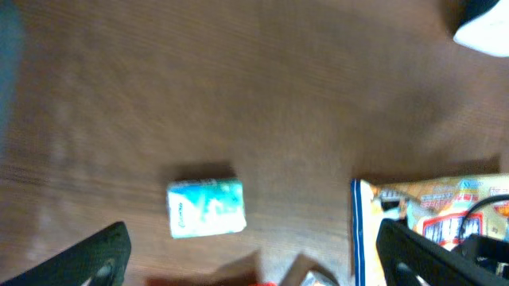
The remaining forward travel before the fingers are even with the teal packet at (205,202) is 134mm.
The side offset from the fingertips to the teal packet at (205,202) works out to 49mm left.
